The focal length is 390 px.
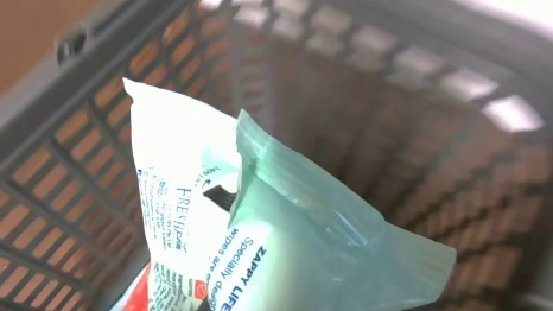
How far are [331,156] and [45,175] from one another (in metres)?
0.275

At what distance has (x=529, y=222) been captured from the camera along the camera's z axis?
0.222 metres

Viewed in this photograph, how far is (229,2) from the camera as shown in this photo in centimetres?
31.1

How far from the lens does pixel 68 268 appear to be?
1.022 ft

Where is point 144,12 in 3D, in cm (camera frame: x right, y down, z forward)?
(-8.7, -9.4, 25.1)

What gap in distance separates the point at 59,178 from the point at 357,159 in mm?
271

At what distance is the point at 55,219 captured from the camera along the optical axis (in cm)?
27.0

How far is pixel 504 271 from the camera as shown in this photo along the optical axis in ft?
0.699

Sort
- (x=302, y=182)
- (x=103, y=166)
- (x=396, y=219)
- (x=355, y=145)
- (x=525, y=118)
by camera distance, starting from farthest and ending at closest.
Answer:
(x=396, y=219) > (x=355, y=145) > (x=103, y=166) > (x=525, y=118) > (x=302, y=182)

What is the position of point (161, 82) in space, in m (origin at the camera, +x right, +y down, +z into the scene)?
(-0.091, -0.058, 0.302)

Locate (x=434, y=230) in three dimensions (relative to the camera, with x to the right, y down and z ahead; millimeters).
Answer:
(138, 67, 348)

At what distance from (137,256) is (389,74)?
30.4 centimetres

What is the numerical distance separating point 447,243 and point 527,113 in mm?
115

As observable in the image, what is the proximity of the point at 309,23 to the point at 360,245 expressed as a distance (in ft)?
0.819

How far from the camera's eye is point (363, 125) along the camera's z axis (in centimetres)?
35.7

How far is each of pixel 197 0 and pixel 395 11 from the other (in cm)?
14.0

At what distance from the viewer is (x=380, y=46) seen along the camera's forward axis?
0.948 feet

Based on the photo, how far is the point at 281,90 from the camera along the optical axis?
385mm

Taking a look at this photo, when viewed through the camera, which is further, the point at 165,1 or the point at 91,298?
the point at 91,298

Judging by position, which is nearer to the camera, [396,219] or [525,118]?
[525,118]

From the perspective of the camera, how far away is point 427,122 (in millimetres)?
313

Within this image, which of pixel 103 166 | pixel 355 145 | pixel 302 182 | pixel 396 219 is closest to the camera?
pixel 302 182

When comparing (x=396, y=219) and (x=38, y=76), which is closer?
(x=38, y=76)
